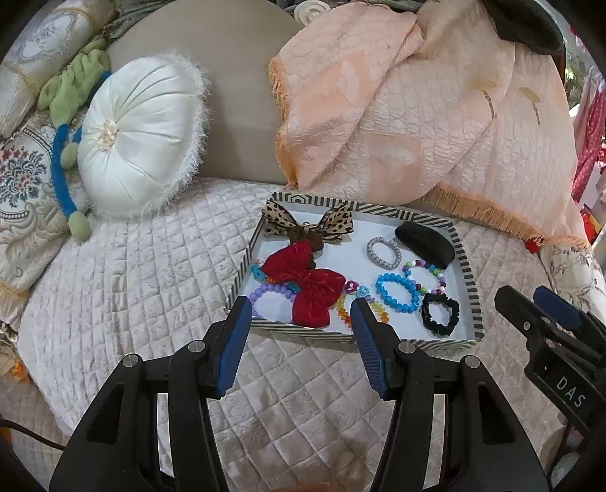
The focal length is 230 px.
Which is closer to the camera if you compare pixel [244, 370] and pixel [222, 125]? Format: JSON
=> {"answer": "pixel [244, 370]"}
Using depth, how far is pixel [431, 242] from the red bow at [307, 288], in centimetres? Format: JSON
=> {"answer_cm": 21.4}
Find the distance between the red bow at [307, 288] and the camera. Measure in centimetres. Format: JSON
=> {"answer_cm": 28.1}
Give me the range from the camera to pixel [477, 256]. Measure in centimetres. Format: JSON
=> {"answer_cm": 35.1}
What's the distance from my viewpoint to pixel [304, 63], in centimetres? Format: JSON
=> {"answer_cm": 33.4}
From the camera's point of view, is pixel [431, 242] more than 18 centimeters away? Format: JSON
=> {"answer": true}
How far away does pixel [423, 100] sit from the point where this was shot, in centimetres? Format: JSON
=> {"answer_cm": 31.0}
